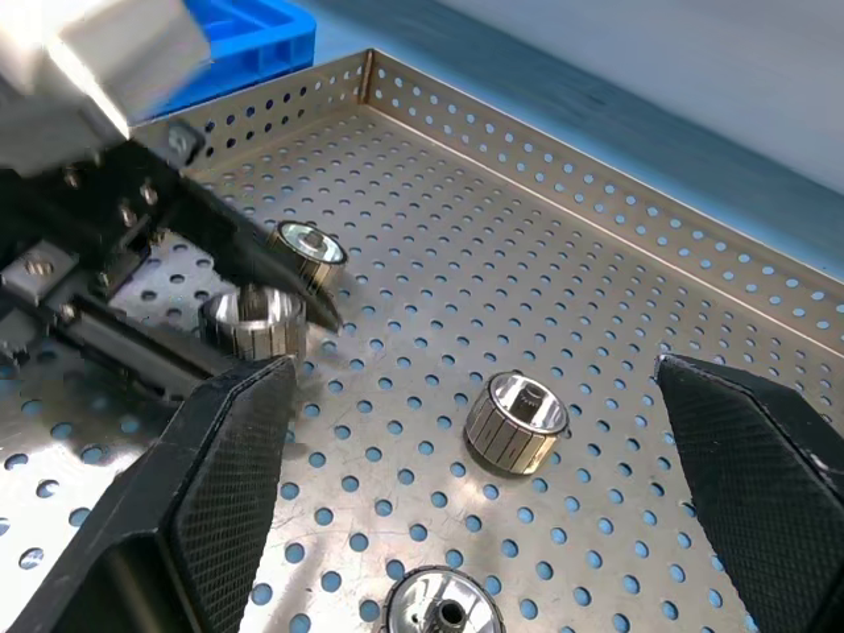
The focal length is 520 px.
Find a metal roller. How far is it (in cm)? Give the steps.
Pixel: (517, 418)
Endpoints: (487, 461), (544, 387)
Span in pixels = √((544 - 487)² + (461 - 387)²) = 93 px
True span ≈ 3.7 cm
Distance from the camera = focal length · true span / span in pixels = 520 · 3.7 / 93 = 20.7 cm
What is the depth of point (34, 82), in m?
0.084
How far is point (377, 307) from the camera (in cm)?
25.2
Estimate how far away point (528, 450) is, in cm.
19.4
